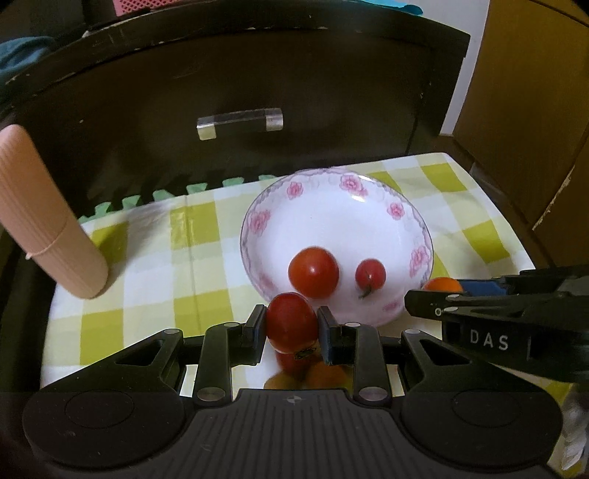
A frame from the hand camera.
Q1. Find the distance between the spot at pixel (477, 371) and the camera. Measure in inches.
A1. 2.4 inches

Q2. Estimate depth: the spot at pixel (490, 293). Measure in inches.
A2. 5.7 inches

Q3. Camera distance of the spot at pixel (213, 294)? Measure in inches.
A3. 9.9 inches

